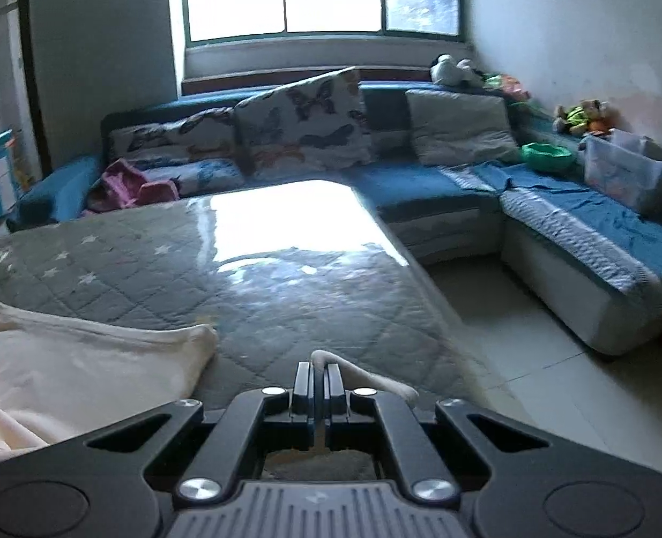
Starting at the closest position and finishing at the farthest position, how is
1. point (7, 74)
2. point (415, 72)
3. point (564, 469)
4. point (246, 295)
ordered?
1. point (564, 469)
2. point (246, 295)
3. point (415, 72)
4. point (7, 74)

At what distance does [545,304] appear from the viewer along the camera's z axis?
4.643 ft

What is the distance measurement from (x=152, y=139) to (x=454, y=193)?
4.427 feet

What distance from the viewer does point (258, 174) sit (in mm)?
1728

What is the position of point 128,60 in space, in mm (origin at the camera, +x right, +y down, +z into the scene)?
(-1012, -1072, 1629)

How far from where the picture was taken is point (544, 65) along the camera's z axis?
1.924m

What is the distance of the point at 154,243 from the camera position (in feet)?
1.524

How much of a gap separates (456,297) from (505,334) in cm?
26.8

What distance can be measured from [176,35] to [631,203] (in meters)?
2.347

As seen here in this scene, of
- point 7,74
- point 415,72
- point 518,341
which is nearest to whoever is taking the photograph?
point 518,341

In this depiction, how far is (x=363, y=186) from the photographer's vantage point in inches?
62.36

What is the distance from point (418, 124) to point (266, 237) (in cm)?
171.6

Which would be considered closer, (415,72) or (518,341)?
(518,341)

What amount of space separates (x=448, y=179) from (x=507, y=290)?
0.541 meters

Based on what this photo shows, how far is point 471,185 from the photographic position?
1585 mm

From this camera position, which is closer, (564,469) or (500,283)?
(564,469)

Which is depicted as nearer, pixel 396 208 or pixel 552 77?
pixel 396 208

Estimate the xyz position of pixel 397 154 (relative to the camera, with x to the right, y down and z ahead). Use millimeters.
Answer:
(346, -596, 1986)

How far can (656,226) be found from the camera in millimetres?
1179

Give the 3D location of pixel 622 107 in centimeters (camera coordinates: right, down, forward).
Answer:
(145.8, -81.2, 146.4)

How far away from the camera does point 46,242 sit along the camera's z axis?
491 mm

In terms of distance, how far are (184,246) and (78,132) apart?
1.847 m

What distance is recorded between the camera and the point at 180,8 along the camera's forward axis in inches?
76.99
